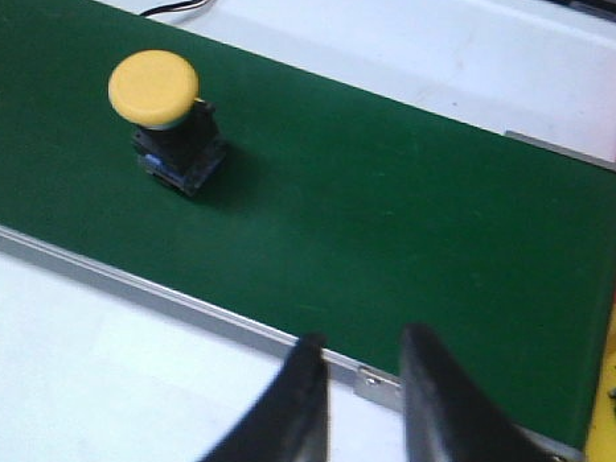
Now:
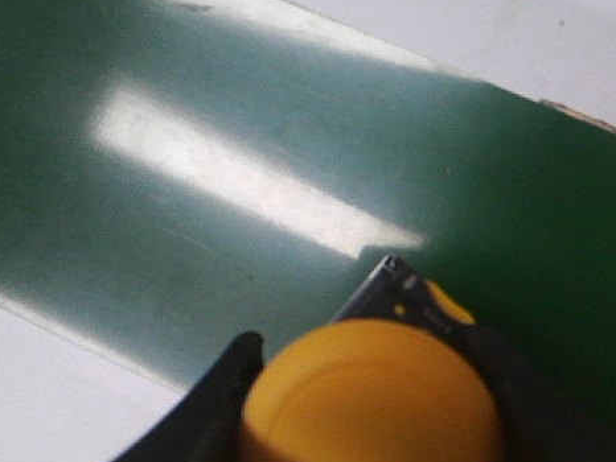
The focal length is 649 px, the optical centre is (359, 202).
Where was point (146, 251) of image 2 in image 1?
[193, 217]
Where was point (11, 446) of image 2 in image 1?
[46, 426]
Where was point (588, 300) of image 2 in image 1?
[492, 228]
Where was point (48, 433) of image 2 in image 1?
[80, 411]
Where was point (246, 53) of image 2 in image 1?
[260, 96]
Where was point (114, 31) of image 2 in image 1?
hidden
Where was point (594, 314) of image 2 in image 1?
[496, 237]
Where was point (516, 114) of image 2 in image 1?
[433, 124]
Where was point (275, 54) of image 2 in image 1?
[279, 96]
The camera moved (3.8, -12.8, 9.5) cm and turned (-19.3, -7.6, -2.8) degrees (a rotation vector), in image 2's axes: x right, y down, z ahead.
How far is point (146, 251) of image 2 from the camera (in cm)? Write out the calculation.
In image 1: (193, 217)
Lens distortion: small
With the camera's turn undone = (193, 217) rotated by (19.3, 7.6, 2.8) degrees = (282, -13)
Shift in y = -13 - 251 = -264 px
Pixels from centre = -13 - 202 = -215 px
Depth = (focal length * move down - pixels from centre * move ahead) / shift = (649 * (-12.8) - (-215) * 9.5) / (-264) = (-8307.2 - (-2042.5)) / (-264) = -6264.7 / (-264) = 23.7 cm
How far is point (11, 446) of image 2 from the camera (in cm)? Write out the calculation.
In image 1: (46, 426)
Lens distortion: small
With the camera's turn undone = (46, 426) rotated by (19.3, 7.6, 2.8) degrees = (155, 182)
Shift in y = 182 - 446 = -264 px
Pixels from centre = 182 - 202 = -20 px
Depth = (focal length * move down - pixels from centre * move ahead) / shift = (649 * (-12.8) - (-20) * 9.5) / (-264) = (-8307.2 - (-190)) / (-264) = -8117.2 / (-264) = 30.7 cm
